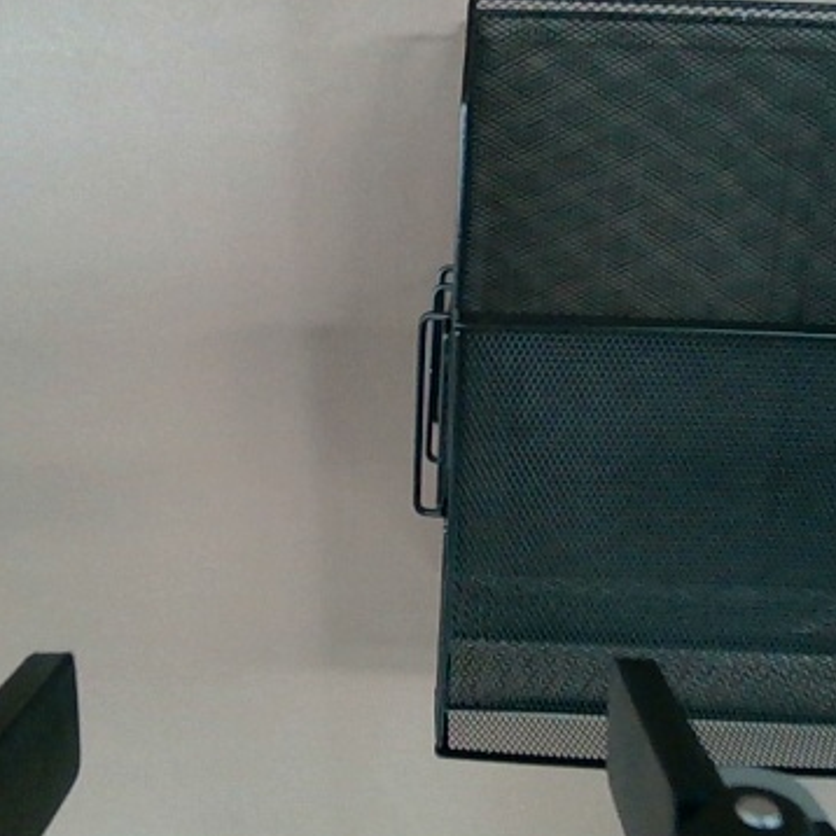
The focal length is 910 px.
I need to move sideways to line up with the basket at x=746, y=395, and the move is 20.2 centimetres right.
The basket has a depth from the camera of 50.7 centimetres.
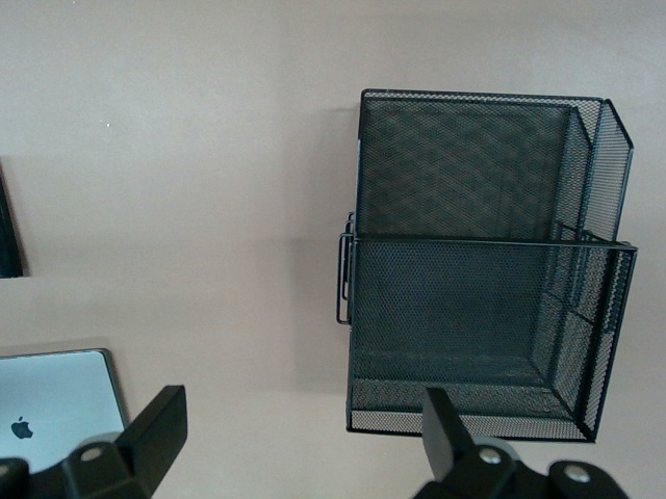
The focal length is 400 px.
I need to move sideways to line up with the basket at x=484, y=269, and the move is 20.1 centimetres right.
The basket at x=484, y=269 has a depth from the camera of 50.4 centimetres.
